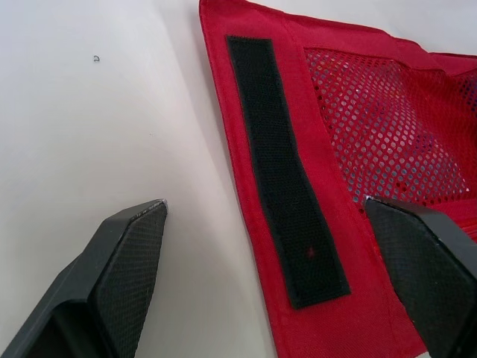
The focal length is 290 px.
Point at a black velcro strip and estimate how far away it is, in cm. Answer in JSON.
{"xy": [284, 208], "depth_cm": 10.9}
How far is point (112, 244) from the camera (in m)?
0.067
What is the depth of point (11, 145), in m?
0.090
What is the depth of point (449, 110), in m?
0.188
